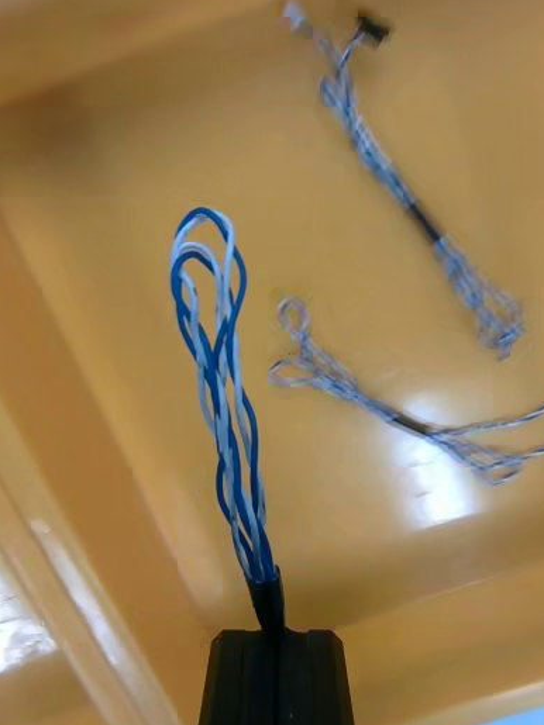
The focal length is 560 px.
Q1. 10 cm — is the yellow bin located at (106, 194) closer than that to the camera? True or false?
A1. False.

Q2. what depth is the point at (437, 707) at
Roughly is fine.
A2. 25 cm.

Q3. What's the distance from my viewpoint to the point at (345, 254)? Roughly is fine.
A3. 25 cm.

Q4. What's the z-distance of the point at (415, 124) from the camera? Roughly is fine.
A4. 24 cm.

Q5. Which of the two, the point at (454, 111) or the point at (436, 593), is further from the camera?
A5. The point at (436, 593).

